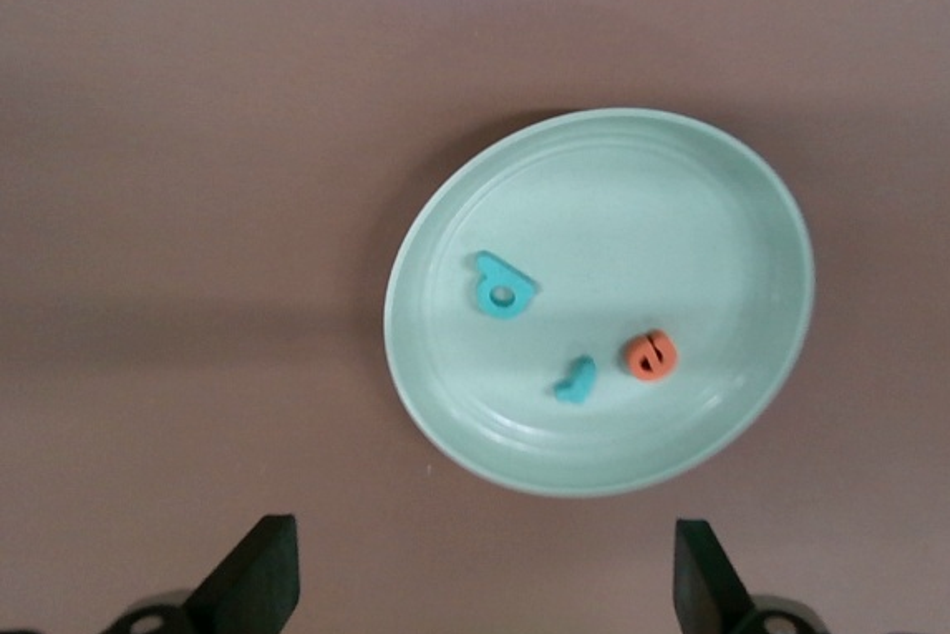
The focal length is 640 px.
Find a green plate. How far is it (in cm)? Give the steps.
Position in the image: (730, 231)
Edges: (402, 401), (795, 204)
Apparent size = sqrt((795 - 402)^2 + (401 - 204)^2) = 440 px
True size ≈ 19.8 cm
Depth = focal length * true size / apparent size = 640 * 19.8 / 440 = 28.8 cm
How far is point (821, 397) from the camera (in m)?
0.36
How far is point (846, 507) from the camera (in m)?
0.40
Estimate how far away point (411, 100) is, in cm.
26.8
